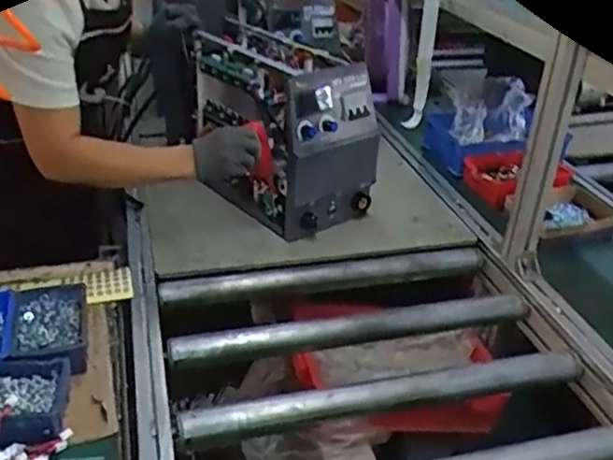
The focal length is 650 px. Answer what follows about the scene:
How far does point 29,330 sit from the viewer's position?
89.4cm

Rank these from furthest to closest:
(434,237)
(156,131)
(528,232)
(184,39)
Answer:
(156,131) → (184,39) → (434,237) → (528,232)

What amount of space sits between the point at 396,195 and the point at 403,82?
0.573 meters

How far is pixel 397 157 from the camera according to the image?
1594mm

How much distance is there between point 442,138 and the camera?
5.311 feet

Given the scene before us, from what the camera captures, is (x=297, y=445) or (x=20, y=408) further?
(x=297, y=445)

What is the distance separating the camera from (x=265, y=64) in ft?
4.242

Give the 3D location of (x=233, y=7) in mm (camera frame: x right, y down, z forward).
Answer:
(-254, -772, 2266)

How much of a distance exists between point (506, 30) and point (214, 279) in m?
0.721

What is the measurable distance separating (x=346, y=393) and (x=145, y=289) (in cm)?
40.4

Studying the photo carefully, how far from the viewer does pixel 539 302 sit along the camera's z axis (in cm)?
111.6

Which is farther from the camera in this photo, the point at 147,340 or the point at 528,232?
the point at 528,232

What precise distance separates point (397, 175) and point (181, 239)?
1.875 ft

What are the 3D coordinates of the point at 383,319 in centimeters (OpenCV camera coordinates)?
(12.8, 14.8, 108.3)

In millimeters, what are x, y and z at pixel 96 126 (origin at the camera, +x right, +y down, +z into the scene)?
(-477, -235, 1486)

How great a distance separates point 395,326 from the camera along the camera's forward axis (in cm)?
110.5

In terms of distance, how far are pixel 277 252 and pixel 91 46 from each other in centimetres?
51.7

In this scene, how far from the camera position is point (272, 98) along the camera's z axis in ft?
4.084

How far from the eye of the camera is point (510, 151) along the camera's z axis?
150.5cm

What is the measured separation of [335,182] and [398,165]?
1.223ft

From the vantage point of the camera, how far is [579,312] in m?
1.082

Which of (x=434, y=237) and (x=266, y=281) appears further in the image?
(x=434, y=237)

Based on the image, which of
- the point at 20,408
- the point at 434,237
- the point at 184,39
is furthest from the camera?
the point at 184,39
